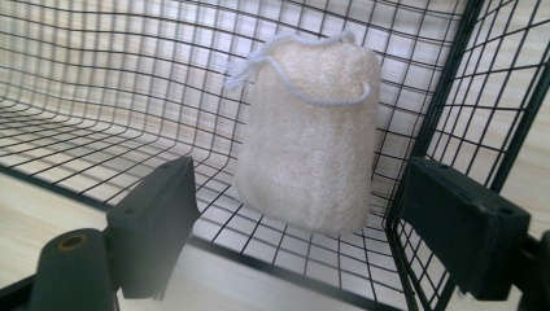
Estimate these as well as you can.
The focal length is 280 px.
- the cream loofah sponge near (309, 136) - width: 5.7 cm
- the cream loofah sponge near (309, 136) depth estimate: 10.8 cm
